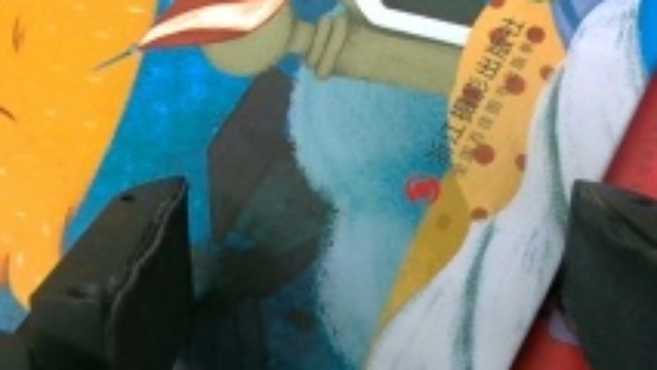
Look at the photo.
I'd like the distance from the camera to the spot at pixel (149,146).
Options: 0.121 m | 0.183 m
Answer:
0.121 m
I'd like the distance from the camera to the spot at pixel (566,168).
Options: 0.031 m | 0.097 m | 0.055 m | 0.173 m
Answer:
0.097 m
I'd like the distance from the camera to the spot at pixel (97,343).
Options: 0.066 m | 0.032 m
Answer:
0.066 m
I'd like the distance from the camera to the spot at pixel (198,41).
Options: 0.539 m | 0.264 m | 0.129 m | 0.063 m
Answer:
0.129 m
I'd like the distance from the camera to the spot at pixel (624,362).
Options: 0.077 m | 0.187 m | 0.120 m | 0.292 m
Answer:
0.077 m
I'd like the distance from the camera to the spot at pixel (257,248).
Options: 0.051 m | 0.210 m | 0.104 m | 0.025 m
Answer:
0.104 m
